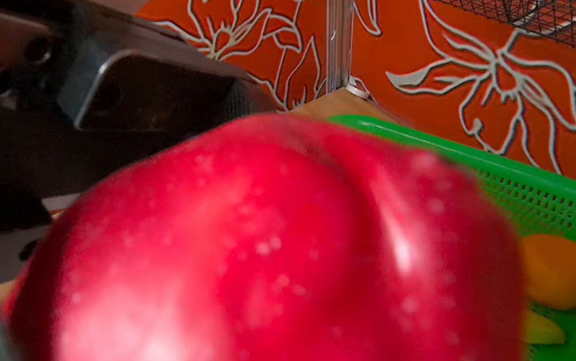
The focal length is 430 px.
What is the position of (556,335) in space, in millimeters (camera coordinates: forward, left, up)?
(493, -257, -143)

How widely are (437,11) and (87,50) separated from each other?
2.245 feet

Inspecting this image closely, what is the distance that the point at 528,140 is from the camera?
0.649m

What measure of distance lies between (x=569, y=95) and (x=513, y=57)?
78mm

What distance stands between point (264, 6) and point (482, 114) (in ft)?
1.246

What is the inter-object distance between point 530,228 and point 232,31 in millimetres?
507

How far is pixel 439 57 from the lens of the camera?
0.714 metres

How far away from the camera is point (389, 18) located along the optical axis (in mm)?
765

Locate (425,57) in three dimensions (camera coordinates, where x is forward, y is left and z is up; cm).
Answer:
(73.7, -21.0, 18.6)

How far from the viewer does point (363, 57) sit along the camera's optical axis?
2.802 feet

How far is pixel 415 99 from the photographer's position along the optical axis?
78.9cm

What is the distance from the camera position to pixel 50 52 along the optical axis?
0.086 metres

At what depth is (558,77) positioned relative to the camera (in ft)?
1.924

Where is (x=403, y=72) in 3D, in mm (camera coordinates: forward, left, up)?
(785, -187, 176)

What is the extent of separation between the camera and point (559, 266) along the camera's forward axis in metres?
0.509

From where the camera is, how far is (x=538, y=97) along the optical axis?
615 mm
